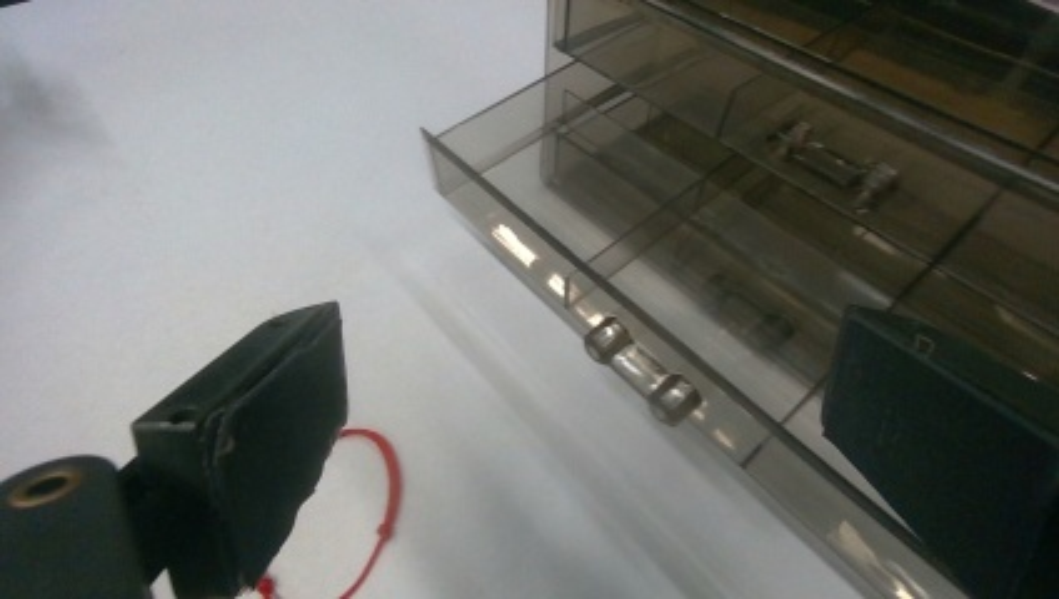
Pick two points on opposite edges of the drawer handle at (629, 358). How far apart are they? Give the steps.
Actual size: about 3.4 cm
Endpoints: (596, 328), (687, 412)
Apparent size = sqrt((687 - 596)^2 + (412 - 328)^2) = 124 px
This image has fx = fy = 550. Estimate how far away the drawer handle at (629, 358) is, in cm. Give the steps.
Distance = focal length * actual size / apparent size = 550 * 3.4 / 124 = 15.1 cm
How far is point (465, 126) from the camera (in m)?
0.199
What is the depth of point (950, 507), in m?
0.068
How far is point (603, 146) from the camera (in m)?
0.222
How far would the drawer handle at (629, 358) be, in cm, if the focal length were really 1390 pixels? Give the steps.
Distance = focal length * actual size / apparent size = 1390 * 3.4 / 124 = 38.1 cm
